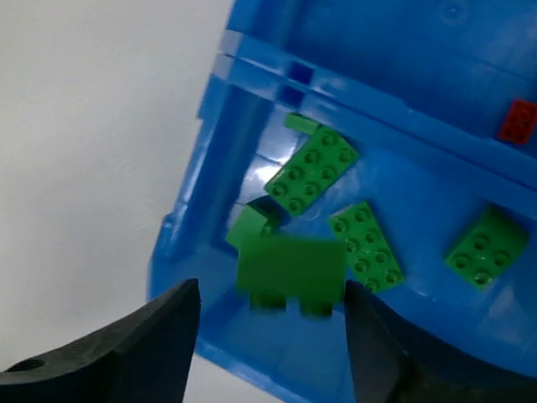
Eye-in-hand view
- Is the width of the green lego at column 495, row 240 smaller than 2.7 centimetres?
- no
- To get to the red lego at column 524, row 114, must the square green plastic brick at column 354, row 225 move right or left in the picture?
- right
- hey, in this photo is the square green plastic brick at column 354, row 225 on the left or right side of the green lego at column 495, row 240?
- left
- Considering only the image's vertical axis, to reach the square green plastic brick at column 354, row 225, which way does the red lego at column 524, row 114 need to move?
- down
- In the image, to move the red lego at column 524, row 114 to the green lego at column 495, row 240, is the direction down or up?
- down
